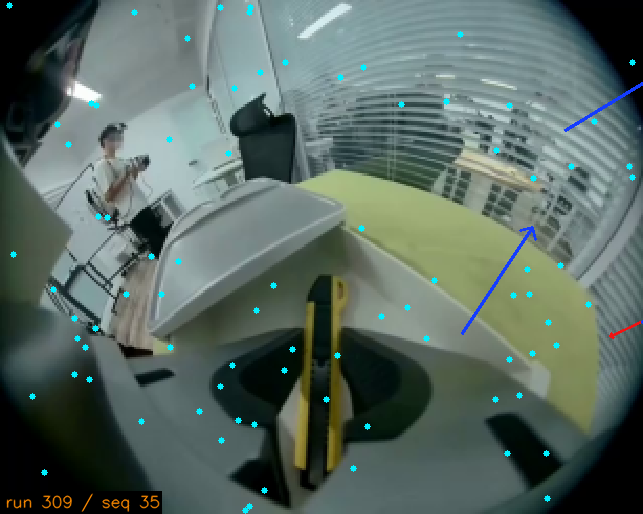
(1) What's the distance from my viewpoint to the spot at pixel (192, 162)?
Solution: Around 215.0 centimetres.
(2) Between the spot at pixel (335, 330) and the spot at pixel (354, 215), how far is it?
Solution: Around 21.9 centimetres.
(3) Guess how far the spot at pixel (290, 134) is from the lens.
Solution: Around 52.1 centimetres.
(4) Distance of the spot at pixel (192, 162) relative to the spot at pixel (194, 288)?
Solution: Around 368.0 centimetres.
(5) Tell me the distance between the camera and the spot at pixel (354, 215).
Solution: Around 27.3 centimetres.
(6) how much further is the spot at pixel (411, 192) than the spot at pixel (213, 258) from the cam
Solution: Around 18.3 centimetres.
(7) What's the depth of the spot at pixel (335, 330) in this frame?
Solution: Around 10.2 centimetres.
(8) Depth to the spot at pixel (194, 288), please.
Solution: Around 10.5 centimetres.
